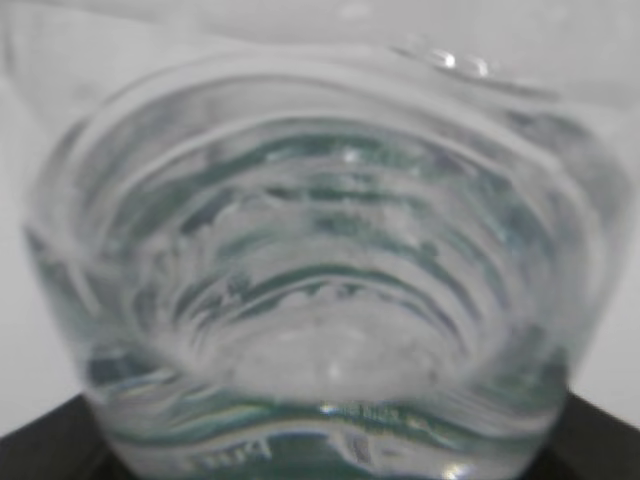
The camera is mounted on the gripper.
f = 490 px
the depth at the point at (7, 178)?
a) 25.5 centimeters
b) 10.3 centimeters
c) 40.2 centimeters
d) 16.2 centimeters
a
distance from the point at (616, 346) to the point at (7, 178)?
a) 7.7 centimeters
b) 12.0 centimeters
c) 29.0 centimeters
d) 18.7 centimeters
c
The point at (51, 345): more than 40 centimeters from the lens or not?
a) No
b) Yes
a
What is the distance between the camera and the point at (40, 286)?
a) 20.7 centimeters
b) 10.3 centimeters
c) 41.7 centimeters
a
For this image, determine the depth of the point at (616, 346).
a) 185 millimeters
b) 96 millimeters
a
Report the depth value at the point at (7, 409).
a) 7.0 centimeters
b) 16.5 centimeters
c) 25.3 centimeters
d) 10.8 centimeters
b
